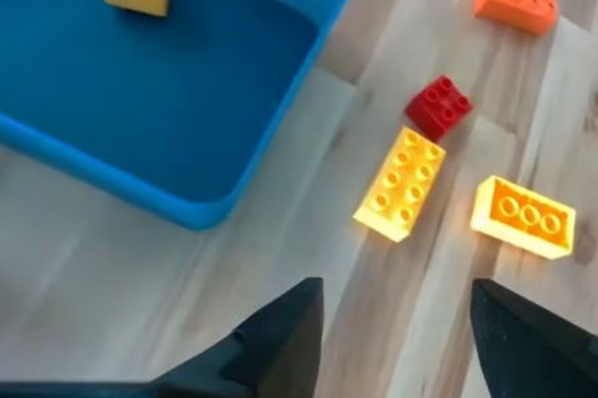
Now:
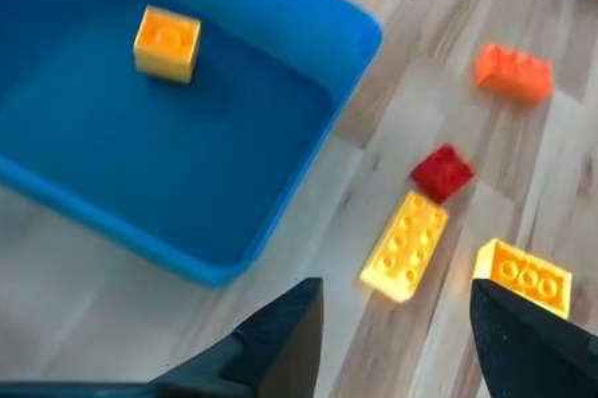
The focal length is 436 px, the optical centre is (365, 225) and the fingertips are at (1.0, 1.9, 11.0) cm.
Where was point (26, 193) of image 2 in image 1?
out of view
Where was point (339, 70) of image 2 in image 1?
out of view
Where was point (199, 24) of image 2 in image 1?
out of view
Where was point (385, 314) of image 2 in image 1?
[382, 253]
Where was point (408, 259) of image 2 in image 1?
[403, 197]
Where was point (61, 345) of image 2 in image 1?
[45, 294]
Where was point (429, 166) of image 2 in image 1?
[424, 101]
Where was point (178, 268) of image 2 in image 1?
[162, 210]
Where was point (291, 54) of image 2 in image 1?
out of view
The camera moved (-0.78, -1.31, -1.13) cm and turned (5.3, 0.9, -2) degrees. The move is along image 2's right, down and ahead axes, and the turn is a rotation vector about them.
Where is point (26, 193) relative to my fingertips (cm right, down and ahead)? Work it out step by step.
Same point in image 1: out of view, so can't triangulate
Estimated depth ≈ 21.8 cm
Right of the camera ≈ -17.2 cm
Down from the camera ≈ -1.6 cm
From the fingertips = (right, down, depth) - fingertips = (-17.2, -1.6, 21.8) - (1.0, 1.9, 11.0) = (-18.2, -3.5, 10.8) cm
Between the fingers? no
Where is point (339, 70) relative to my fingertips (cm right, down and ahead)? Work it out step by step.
Same point in image 1: out of view, so can't triangulate
Estimated depth ≈ 30.4 cm
Right of the camera = (x - centre x) × depth / focal length = (339 - 365) × 30.4 / 436 = -1.8 cm
Down from the camera = (y - centre y) × depth / focal length = (70 - 225) × 30.4 / 436 = -10.8 cm
From the fingertips = (right, down, depth) - fingertips = (-1.8, -10.8, 30.4) - (1.0, 1.9, 11.0) = (-2.8, -12.7, 19.4) cm
Between the fingers? no
